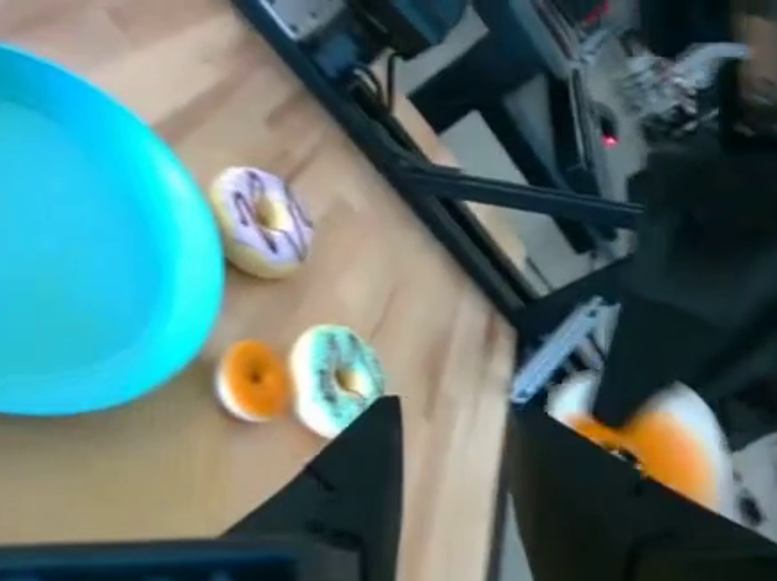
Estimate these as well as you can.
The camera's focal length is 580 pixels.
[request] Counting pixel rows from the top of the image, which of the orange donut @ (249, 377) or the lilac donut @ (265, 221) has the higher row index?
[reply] the orange donut
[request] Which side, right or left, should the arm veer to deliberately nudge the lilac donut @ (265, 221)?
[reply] left
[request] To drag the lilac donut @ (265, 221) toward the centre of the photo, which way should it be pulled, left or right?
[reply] right
